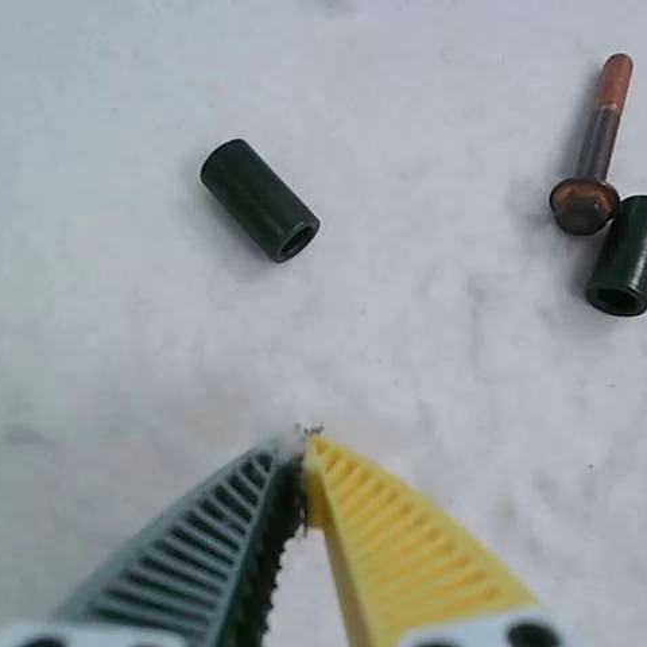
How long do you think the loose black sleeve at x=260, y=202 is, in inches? 1.5 in
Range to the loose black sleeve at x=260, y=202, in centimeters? 17.5 cm
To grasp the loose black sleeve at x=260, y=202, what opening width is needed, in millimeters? 18 mm
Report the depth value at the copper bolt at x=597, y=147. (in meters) 0.199 m
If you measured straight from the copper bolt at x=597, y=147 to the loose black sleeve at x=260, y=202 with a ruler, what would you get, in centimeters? 11.2 cm
